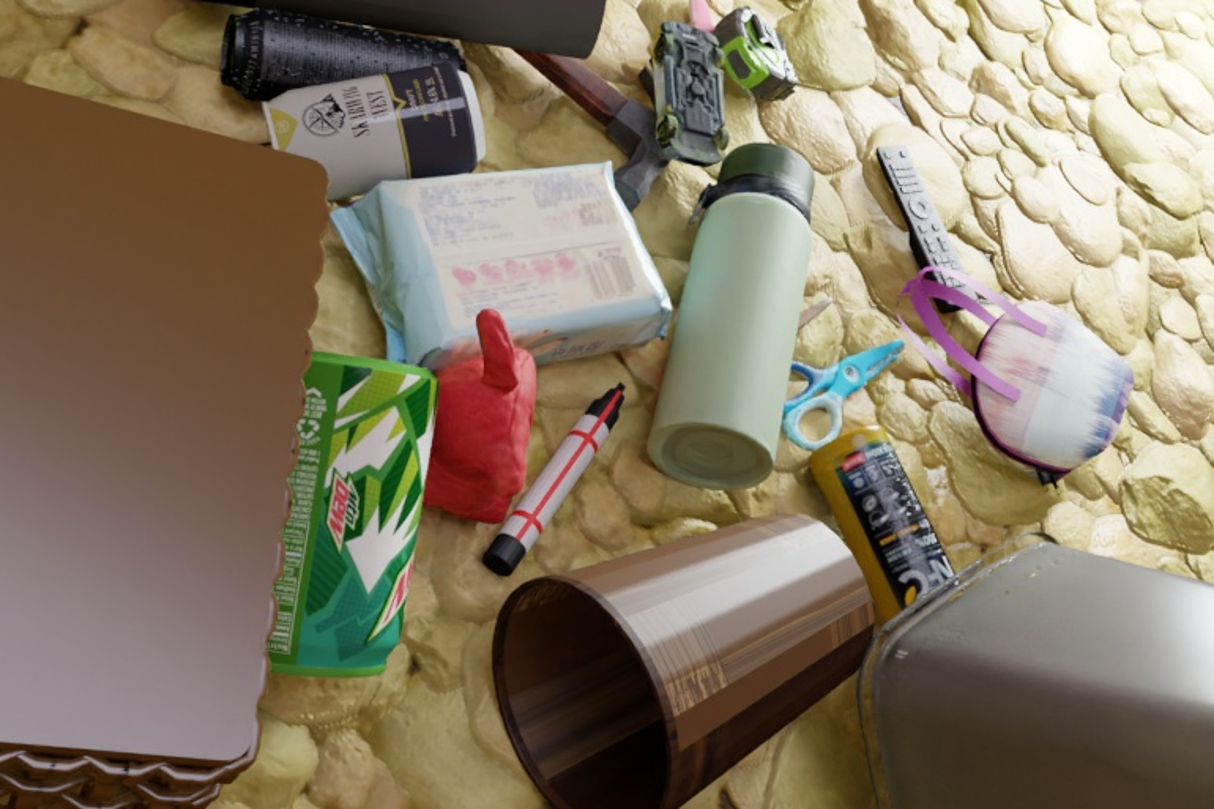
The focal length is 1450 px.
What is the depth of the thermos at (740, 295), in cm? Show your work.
Opposite edges: (775, 143), (701, 487)
Physical size across the view ≈ 22.1 cm
Size in pixels = √((775 − 701)² + (487 − 143)²) = 352 px
Distance from the camera = focal length × physical size / size in pixels = 1450 × 22.1 / 352 = 91.0 cm
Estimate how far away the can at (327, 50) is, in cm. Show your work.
Opposite edges: (220, 62), (464, 60)
Physical size across the view ≈ 14.5 cm
Size in pixels = √((464 − 220)² + (62 − 60)²) = 244 px
Distance from the camera = focal length × physical size / size in pixels = 1450 × 14.5 / 244 = 86.2 cm
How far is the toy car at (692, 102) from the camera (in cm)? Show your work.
Opposite edges: (682, 23), (691, 165)
Physical size across the view ≈ 9.5 cm
Size in pixels = √((691 − 682)² + (165 − 23)²) = 142 px
Distance from the camera = focal length × physical size / size in pixels = 1450 × 9.5 / 142 = 97.0 cm
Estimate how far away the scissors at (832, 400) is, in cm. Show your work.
Opposite edges: (897, 339), (811, 451)
Physical size across the view ≈ 9.4 cm
Size in pixels = √((897 − 811)² + (451 − 339)²) = 141 px
Distance from the camera = focal length × physical size / size in pixels = 1450 × 9.4 / 141 = 96.7 cm
